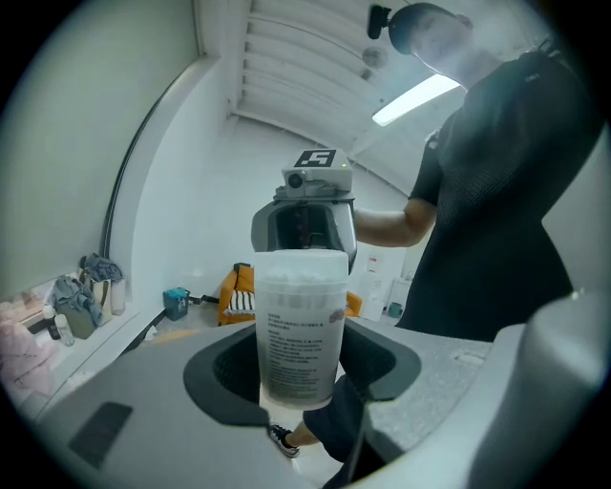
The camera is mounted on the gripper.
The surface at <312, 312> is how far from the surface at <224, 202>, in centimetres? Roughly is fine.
210 centimetres
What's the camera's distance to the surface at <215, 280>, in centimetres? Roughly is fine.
179 centimetres
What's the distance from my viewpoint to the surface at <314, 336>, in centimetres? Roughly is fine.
7 centimetres
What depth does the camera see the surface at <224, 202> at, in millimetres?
1771 millimetres
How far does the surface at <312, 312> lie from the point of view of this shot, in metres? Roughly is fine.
0.07 metres
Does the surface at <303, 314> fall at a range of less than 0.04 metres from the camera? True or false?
false
